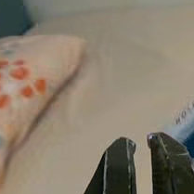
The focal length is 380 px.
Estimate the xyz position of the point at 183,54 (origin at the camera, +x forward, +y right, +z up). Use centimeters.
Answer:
(88.4, 20.4, 10.1)

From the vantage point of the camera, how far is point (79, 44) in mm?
989

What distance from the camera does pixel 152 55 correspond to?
3.017 feet

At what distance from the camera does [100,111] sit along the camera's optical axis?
32.07 inches

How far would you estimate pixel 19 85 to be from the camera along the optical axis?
0.832 metres

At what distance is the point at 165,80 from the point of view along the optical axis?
825 mm

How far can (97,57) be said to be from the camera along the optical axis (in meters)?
1.007

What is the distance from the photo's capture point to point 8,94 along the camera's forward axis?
2.661 feet

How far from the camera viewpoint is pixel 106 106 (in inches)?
32.40

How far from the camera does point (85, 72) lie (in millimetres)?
963

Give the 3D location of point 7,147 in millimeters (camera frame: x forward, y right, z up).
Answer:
(770, -182, -102)
